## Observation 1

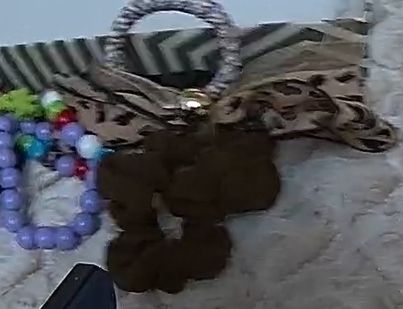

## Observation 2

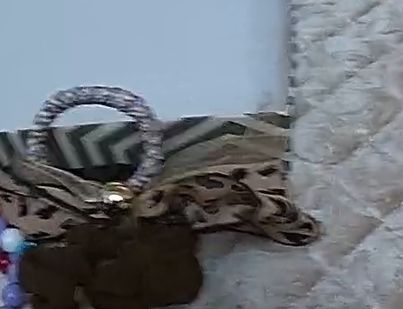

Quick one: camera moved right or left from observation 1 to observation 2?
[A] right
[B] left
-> A
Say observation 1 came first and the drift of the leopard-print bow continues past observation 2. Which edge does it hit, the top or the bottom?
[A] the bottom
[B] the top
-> A
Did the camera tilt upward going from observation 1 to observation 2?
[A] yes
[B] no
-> A
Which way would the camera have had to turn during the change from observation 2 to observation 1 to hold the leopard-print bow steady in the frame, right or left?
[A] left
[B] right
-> B
